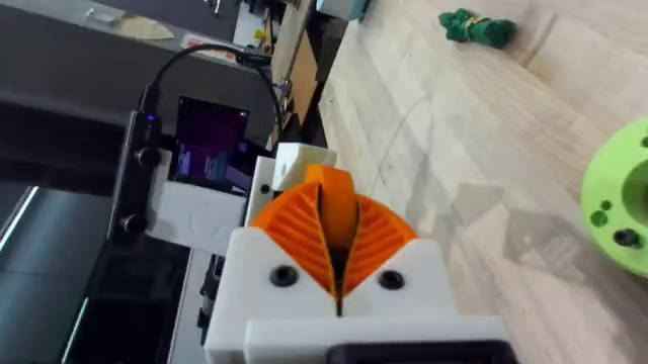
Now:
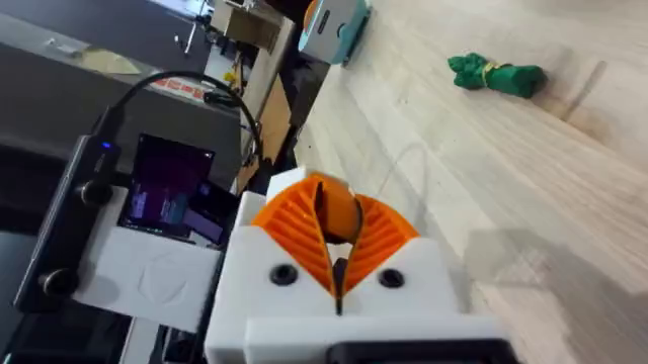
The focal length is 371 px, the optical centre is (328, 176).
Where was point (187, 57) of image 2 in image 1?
[218, 16]
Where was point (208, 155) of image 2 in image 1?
[243, 114]
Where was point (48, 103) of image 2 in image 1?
[95, 72]
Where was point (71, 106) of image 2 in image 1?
[115, 74]
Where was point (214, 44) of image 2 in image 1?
[242, 2]
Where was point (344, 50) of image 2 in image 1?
[360, 5]
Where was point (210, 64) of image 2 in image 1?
[239, 23]
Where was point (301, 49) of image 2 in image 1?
[319, 7]
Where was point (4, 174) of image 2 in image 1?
[66, 140]
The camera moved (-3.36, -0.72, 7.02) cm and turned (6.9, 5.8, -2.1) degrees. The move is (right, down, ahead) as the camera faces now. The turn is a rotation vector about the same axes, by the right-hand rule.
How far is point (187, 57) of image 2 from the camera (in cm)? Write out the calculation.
In image 1: (218, 16)
Lens distortion: small
Without the rotation = (218, 16) rotated by (-6.9, -5.8, 2.1) degrees = (187, 58)
Disparity in y = 58 - 57 = 1 px, too small to triangulate
Depth ~ 596.9 cm
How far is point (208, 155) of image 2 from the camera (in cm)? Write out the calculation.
In image 1: (243, 114)
Lens distortion: small
Without the rotation = (243, 114) rotated by (-6.9, -5.8, 2.1) degrees = (205, 154)
Disparity in x = 205 - 208 = -3 px, too small to triangulate
Depth ~ 188.6 cm
